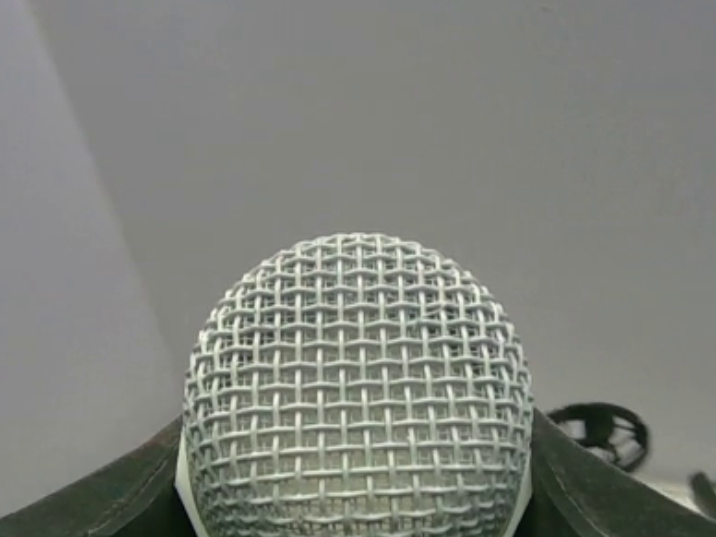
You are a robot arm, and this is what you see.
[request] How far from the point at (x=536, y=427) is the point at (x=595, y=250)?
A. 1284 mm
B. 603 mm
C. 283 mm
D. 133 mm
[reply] B
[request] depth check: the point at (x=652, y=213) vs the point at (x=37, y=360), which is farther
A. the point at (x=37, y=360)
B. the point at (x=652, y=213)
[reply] A
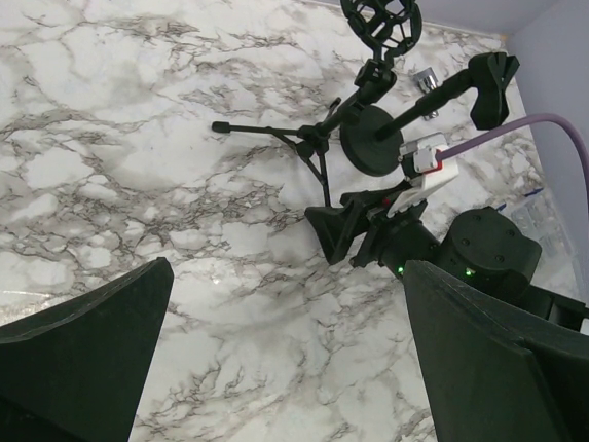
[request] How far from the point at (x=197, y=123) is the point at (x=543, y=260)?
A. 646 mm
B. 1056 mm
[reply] A
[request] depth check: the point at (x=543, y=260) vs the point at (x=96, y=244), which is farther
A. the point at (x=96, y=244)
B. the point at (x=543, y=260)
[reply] B
